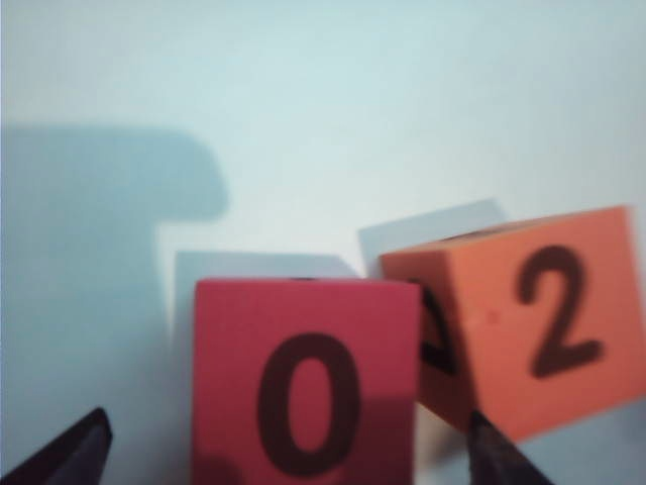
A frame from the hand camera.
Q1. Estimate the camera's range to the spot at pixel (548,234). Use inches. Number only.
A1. 4.4

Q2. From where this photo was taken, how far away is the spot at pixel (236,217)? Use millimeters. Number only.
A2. 147

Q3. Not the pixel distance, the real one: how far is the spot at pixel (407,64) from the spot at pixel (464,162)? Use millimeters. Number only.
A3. 40

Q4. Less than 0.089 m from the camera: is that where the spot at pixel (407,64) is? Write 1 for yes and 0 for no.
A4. 0

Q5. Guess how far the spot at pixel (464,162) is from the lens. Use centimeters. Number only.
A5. 16.4

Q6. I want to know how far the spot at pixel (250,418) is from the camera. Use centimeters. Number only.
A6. 9.8

